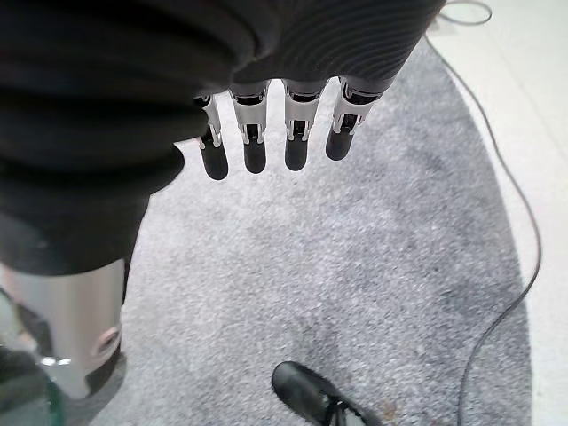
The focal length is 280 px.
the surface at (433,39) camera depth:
0.920 m
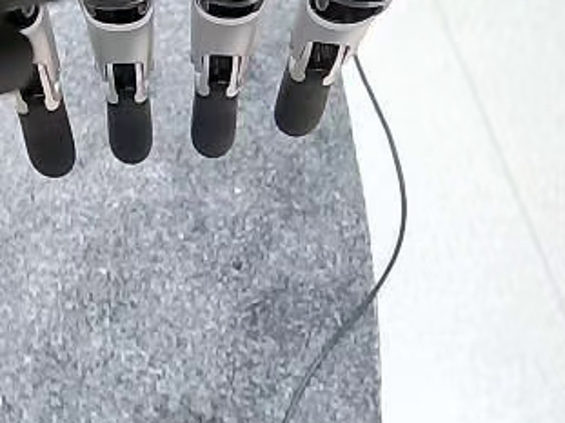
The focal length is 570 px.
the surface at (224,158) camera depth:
0.695 m
